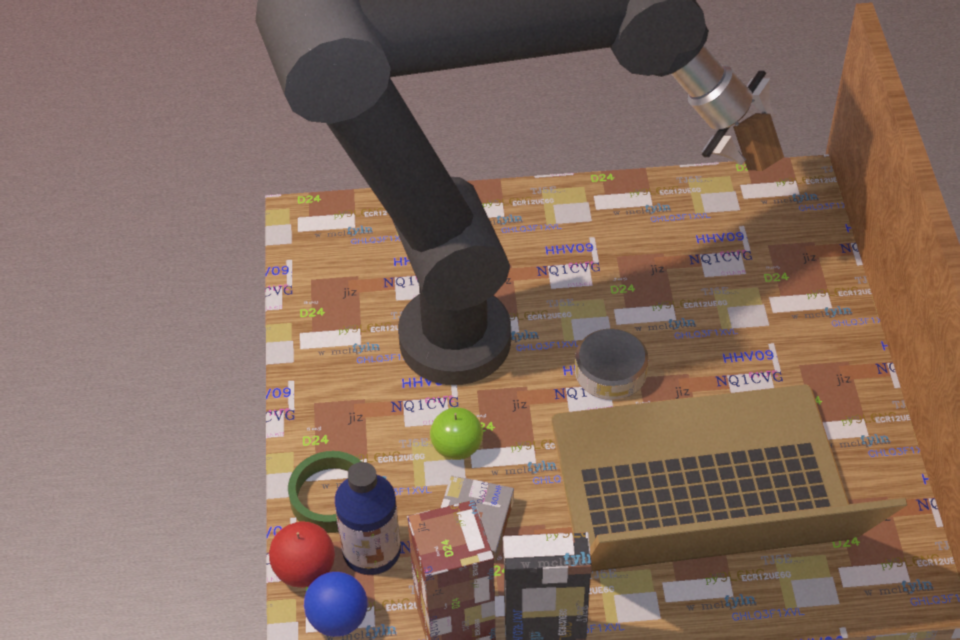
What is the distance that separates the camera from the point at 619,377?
1.906 metres

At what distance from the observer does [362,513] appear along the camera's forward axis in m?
1.702

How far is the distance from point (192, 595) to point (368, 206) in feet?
2.457

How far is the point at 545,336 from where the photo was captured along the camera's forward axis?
1.991m

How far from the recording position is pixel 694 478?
1.842m

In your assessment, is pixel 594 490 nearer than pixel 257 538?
Yes

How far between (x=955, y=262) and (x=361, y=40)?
2.211 ft

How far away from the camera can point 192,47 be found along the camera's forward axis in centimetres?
331.6

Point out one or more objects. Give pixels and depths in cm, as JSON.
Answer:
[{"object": "laptop", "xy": [706, 478], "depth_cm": 184.2}, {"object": "block", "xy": [758, 141], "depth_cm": 187.6}]

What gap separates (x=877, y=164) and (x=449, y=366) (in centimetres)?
56.0

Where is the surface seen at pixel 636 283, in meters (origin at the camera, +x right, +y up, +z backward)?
(0.193, 0.045, -2.041)

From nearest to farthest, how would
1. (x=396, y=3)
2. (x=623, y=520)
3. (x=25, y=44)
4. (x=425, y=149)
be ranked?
(x=396, y=3) < (x=425, y=149) < (x=623, y=520) < (x=25, y=44)

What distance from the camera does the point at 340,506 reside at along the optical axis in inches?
67.45

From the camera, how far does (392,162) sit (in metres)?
1.666

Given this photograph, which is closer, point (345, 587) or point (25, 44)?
point (345, 587)

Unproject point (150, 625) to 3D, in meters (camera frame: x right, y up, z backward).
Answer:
(-0.496, -0.460, -2.491)

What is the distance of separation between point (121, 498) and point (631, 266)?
101.7 cm

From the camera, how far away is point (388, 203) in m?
1.727
